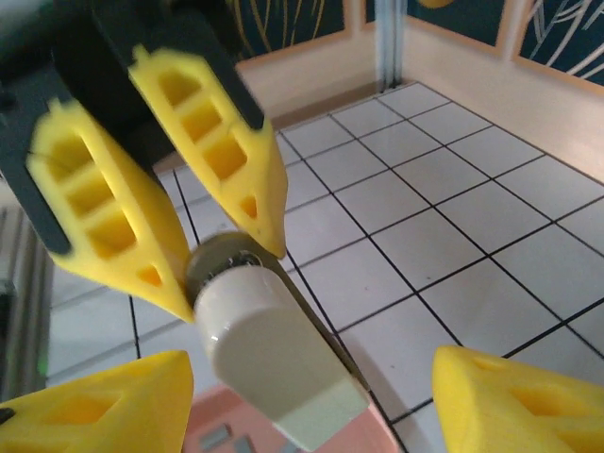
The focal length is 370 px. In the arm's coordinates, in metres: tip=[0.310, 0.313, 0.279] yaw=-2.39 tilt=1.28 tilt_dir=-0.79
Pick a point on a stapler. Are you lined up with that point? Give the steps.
Stapler: pixel (273, 363)
Spot straight below the gripper: (309, 368)
Offset right in the image ≈ -0.007 m
Offset up in the image ≈ -0.004 m
Image right, in the arm's axes = (cos(yaw), sin(yaw)) = (cos(-2.39), sin(-2.39)) = (-0.731, -0.683)
Image up, in the arm's axes = (-sin(yaw), cos(yaw)) = (0.683, -0.731)
Move = offset right × image right + offset up × image up = -0.007 × (-0.731, -0.683) + (-0.004) × (0.683, -0.731) = (0.002, 0.008) m
Target = tip + move = (0.310, 0.313) + (0.002, 0.008) = (0.312, 0.321) m
Length of the move = √(0.002² + 0.008²) = 0.008 m
Lined up (within 0.02 m)? 0.008 < 0.02, so yes
